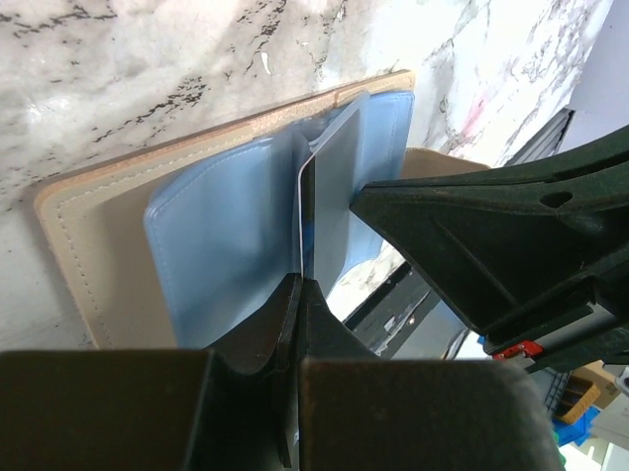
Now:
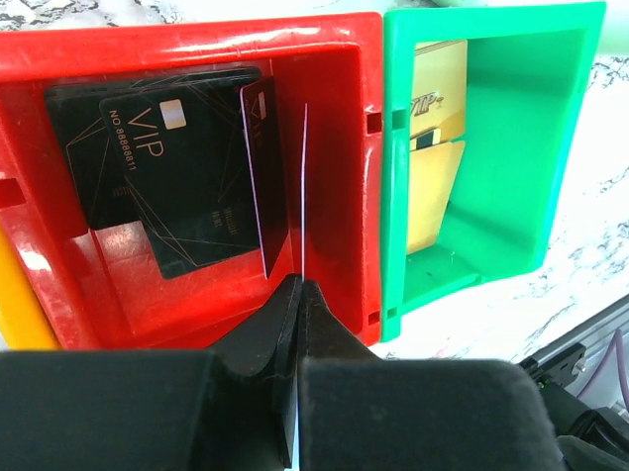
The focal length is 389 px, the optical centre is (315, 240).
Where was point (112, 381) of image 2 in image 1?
on the gripper
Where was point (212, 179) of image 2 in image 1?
out of view
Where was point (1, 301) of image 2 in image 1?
out of view
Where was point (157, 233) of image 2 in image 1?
out of view
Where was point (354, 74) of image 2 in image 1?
out of view
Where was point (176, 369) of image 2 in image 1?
on the gripper
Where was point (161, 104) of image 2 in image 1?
out of view
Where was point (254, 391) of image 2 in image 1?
on the gripper
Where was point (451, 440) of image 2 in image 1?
on the gripper
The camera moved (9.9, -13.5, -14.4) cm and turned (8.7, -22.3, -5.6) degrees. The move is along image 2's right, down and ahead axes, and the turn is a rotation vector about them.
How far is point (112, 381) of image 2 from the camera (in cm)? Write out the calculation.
Same point in image 1: it moves with the camera, so can't triangulate
Depth ≈ 3.3 cm
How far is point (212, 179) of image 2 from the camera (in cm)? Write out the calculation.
Same point in image 1: out of view, so can't triangulate
Depth ≈ 17.9 cm
